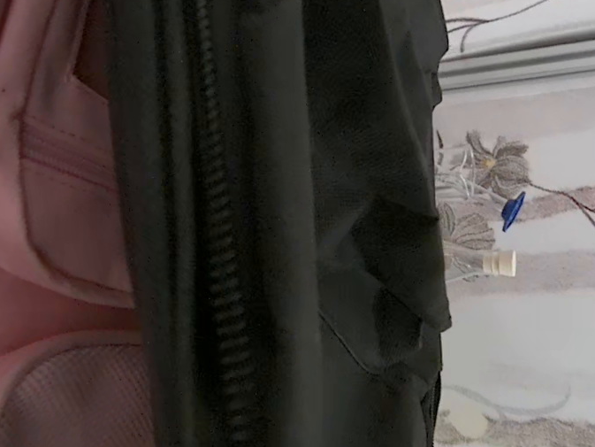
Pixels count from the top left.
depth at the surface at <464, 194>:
0.784 metres
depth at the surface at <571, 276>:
0.714 metres
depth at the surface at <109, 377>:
0.181 metres
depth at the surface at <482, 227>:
0.767 metres
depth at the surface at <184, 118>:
0.074 metres
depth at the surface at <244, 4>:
0.076 metres
